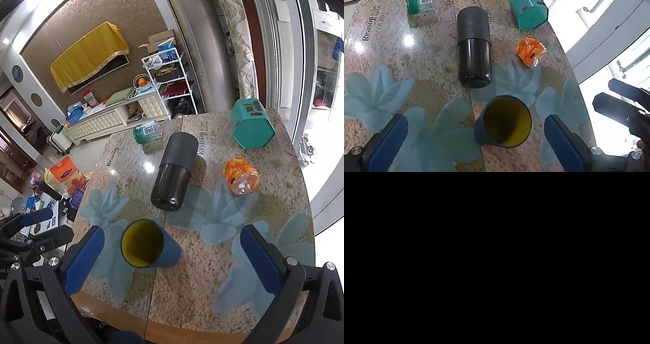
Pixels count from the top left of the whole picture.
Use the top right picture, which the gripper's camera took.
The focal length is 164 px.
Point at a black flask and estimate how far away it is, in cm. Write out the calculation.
Pixel: (473, 46)
Edge pixels: (457, 48), (491, 46)
Span in pixels = sqrt((491 - 457)**2 + (48 - 46)**2) = 34 px
Physical span ~ 7.1 cm
Depth = focal length * physical span / span in pixels = 164 * 7.1 / 34 = 34.2 cm
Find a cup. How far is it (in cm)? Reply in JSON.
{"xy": [503, 122], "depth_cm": 29.7}
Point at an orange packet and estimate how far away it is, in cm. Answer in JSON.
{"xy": [530, 50], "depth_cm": 36.8}
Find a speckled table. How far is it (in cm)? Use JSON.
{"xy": [434, 62], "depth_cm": 36.5}
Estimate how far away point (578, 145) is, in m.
0.070
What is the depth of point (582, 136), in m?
0.350
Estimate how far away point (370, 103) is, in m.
0.286
